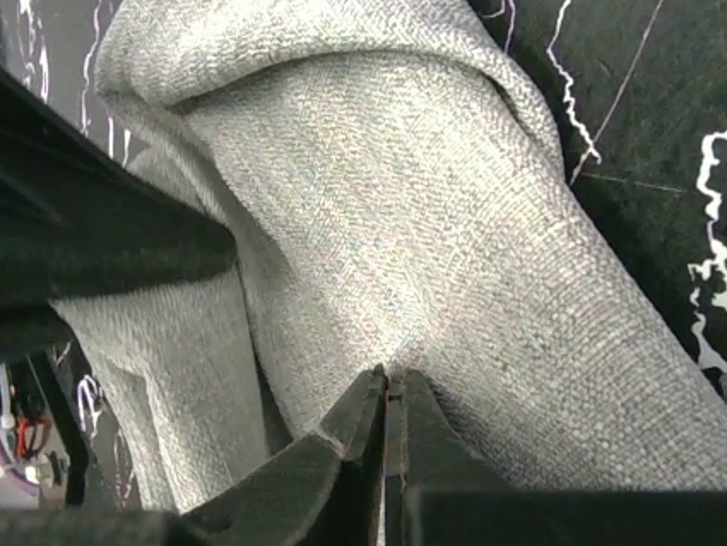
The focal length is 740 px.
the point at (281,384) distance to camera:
17.6 centimeters.
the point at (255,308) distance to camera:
17.7 centimeters.
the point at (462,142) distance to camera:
12.3 centimeters.
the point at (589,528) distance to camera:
3.2 centimeters.
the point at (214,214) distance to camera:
17.3 centimeters.
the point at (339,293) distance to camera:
15.4 centimeters.
